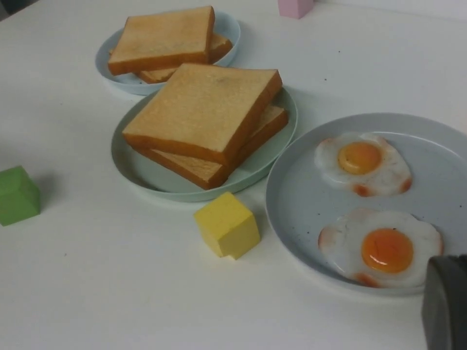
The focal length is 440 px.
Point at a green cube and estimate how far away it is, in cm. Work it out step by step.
Pixel: (9, 195)
Opposite edges: (1, 171), (18, 221)
Size in the image = √((18 - 1)² + (221 - 171)²) = 53 px
Physical size ≈ 4.8 cm
Distance from the camera = focal length · physical size / size in the image = 440 · 4.8 / 53 = 39.8 cm
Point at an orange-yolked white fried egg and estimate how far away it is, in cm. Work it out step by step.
Pixel: (377, 244)
Opposite edges: (318, 242), (439, 255)
Size in the image = √((439 - 318)² + (255 - 242)²) = 122 px
Physical size ≈ 8.9 cm
Distance from the camera = focal length · physical size / size in the image = 440 · 8.9 / 122 = 32.1 cm
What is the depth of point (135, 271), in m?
0.35
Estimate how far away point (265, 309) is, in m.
0.32
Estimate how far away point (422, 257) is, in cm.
32.0
